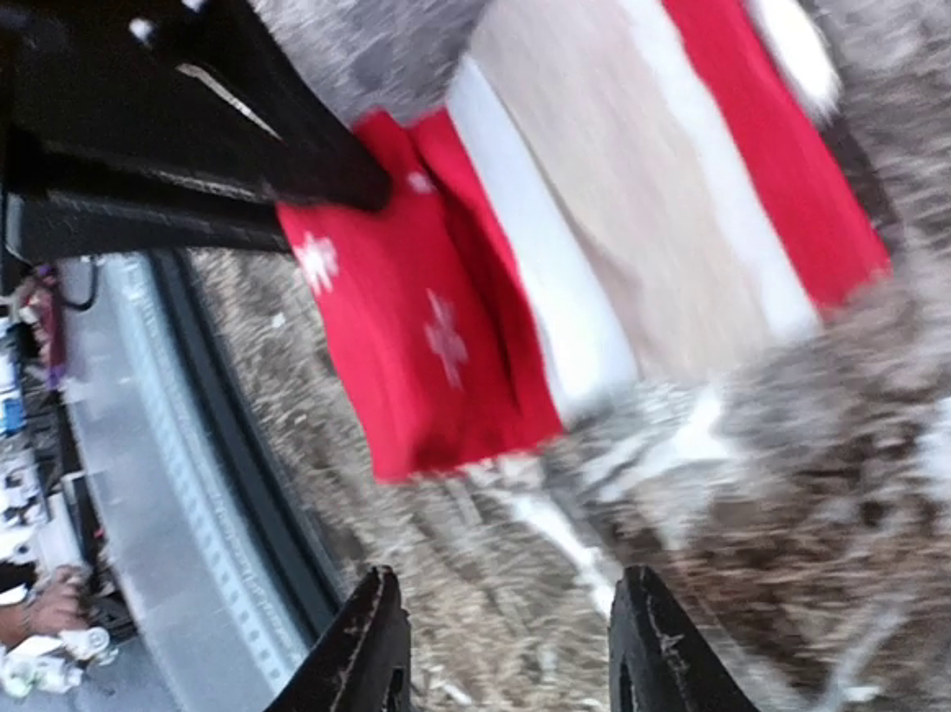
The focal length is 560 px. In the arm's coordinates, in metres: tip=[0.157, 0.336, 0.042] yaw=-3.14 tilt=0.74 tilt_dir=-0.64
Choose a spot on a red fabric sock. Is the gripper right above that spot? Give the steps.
Red fabric sock: at (835, 249)
Where the gripper would land: (618, 519)
Error right in the picture: about 0.038 m
Error up in the picture: about 0.052 m
Picture right, in the arm's axes = (cos(yaw), sin(yaw)) = (cos(-3.14), sin(-3.14)) = (-1.000, -0.002)
Picture up, in the arm's axes = (-sin(yaw), cos(yaw)) = (0.002, -1.000)
Move = error right * picture right + error up * picture up = 0.038 * (-1.000, -0.002) + 0.052 * (0.002, -1.000) = (-0.038, -0.052) m
Target = tip + move = (0.157, 0.336) + (-0.038, -0.052) = (0.119, 0.284) m
Distance to move = sqrt((-0.038)^2 + (-0.052)^2) = 0.064 m
Lined up (within 0.02 m)? 0.064 >= 0.02, so no
